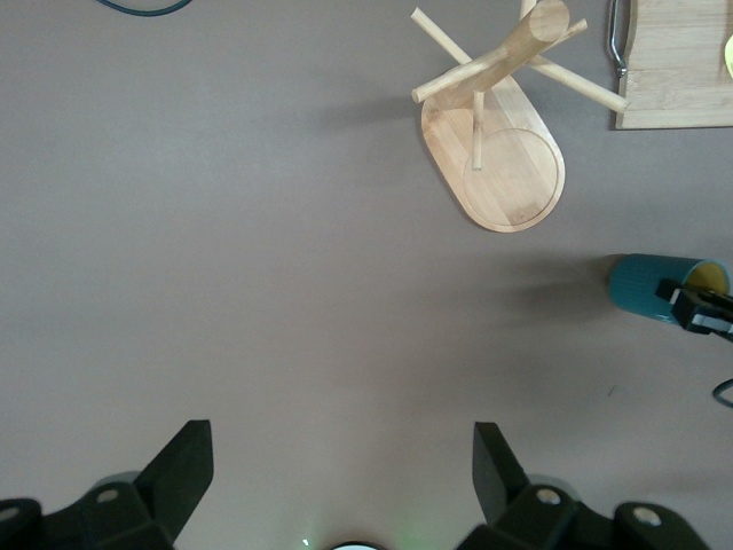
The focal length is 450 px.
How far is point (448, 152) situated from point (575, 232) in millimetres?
200

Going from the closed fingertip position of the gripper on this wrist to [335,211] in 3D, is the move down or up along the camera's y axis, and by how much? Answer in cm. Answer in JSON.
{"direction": "up", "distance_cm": 15.2}

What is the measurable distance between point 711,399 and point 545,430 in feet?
0.790

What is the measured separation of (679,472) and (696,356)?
0.610 feet

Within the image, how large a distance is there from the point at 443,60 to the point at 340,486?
0.611m

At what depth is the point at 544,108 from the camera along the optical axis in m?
0.549

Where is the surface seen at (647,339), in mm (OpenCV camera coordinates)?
(388, 83, 616)

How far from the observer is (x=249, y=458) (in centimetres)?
66.2

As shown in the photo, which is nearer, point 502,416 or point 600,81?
point 600,81

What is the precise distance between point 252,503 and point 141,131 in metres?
0.557

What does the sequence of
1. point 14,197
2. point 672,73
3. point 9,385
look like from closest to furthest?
point 672,73
point 14,197
point 9,385

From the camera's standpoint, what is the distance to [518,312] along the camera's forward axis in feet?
1.995

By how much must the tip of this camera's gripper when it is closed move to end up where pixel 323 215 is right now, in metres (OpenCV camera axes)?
(-0.050, -0.146, 0.416)

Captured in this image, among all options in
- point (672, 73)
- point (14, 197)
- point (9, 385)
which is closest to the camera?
point (672, 73)

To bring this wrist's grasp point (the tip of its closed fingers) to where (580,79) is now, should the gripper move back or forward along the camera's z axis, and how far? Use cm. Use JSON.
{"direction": "forward", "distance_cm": 14.7}

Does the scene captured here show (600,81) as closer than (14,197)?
Yes

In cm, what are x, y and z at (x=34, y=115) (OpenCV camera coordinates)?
(-42.2, -20.7, 55.4)

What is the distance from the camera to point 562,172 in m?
0.557

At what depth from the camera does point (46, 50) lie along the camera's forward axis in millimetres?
537

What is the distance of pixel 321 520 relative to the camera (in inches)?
27.01

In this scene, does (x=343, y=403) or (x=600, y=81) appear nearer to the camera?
(x=600, y=81)

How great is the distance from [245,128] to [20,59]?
11.13 inches

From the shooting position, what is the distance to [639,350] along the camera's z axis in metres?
0.619

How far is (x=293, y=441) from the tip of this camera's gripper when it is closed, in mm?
532

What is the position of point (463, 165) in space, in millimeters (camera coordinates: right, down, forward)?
(116, -143, 554)

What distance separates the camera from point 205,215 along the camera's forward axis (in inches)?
22.88

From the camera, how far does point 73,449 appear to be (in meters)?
0.660
